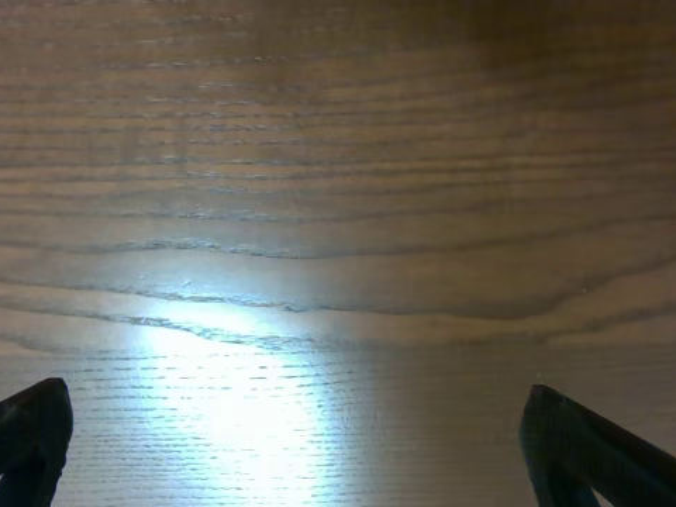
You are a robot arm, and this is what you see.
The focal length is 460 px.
the surface at (103,134) or the surface at (204,386) farther away = surface at (204,386)
the surface at (176,45) observed depth (cm) = 17.7
the surface at (424,420) range from camera (cm) = 23.8
the surface at (3,417) observed depth (cm) = 7.0
dist the surface at (578,202) to the surface at (204,386) (cm) = 19.4
the surface at (578,202) distance to camera (cm) = 21.1
real distance the surface at (176,45) to the surface at (103,134) (cm) = 4.8
point-to-point distance the surface at (237,180)–the surface at (424,420) (cm) = 15.2
